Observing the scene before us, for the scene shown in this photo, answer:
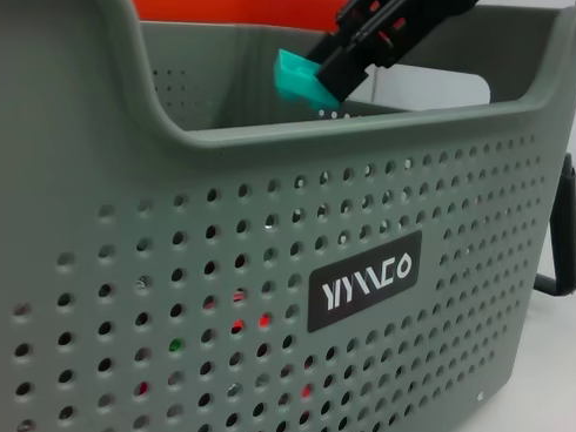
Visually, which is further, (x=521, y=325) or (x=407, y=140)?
(x=521, y=325)

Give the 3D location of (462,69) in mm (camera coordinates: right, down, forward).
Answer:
(96, -81, 404)

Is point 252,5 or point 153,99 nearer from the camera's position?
point 153,99

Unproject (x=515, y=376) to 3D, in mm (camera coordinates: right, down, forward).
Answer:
(124, 88, 398)

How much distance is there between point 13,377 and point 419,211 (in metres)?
0.147

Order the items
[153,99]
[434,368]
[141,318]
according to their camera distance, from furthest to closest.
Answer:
[434,368], [141,318], [153,99]

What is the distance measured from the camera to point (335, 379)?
24.2cm

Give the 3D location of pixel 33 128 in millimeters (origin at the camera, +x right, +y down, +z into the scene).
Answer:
(-53, -18, 148)

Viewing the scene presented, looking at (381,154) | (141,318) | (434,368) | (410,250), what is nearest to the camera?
(141,318)

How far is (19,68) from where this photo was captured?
5.57 inches

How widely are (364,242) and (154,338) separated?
3.15 inches

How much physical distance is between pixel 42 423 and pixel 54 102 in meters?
0.077

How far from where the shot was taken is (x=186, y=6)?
458 millimetres

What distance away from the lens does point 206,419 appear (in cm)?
20.6

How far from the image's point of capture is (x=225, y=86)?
19.27 inches

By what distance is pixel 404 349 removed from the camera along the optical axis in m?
0.270

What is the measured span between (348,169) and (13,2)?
0.112m

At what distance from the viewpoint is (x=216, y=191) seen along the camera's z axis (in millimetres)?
185

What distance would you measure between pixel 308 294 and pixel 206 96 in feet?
0.948

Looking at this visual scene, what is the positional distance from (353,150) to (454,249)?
8.3 centimetres

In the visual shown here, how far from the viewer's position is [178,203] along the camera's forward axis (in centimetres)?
17.8

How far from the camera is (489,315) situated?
32.0 cm

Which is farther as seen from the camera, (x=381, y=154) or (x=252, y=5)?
(x=252, y=5)
